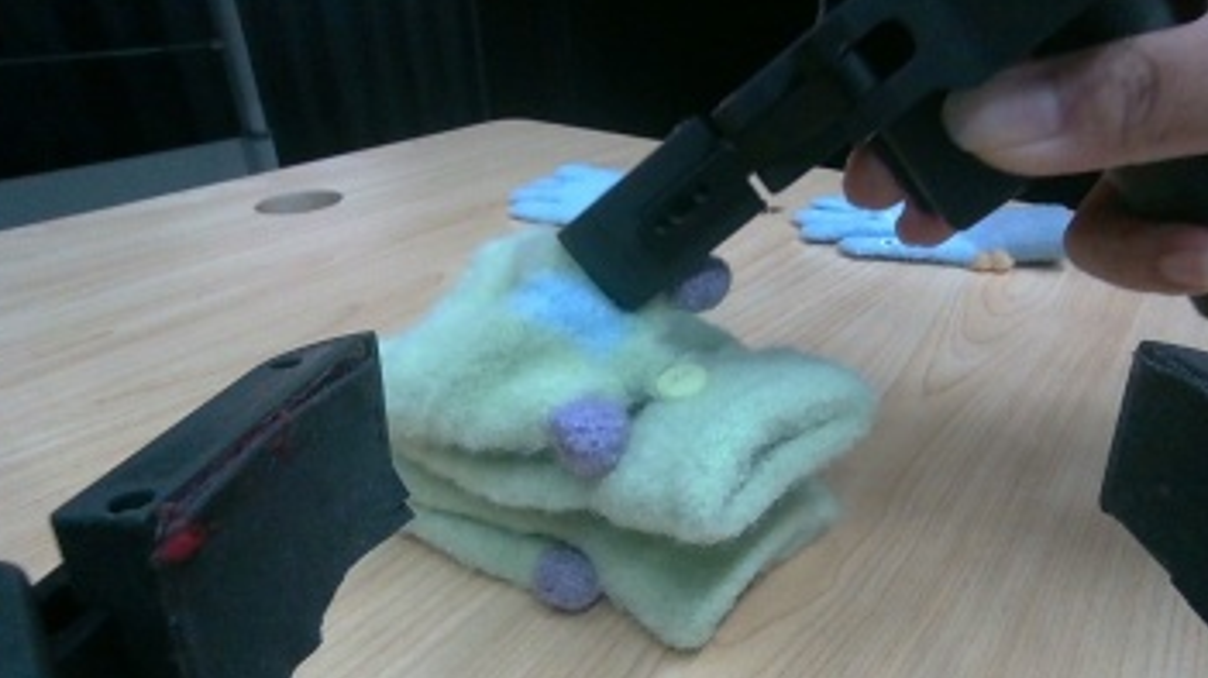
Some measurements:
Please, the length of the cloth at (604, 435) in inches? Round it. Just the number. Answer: 4
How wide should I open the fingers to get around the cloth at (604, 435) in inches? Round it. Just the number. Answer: 3
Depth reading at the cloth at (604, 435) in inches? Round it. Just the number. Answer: 6
